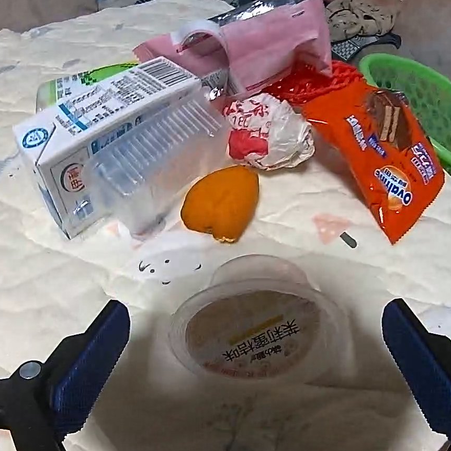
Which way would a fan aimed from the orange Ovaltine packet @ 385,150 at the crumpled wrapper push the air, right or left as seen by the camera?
left
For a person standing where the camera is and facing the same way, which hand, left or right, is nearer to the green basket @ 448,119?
right
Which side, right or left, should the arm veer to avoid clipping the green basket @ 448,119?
left
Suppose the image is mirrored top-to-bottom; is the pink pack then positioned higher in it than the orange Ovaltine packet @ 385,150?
no
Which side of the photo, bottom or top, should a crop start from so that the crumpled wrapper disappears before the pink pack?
bottom
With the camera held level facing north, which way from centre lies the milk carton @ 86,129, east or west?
west
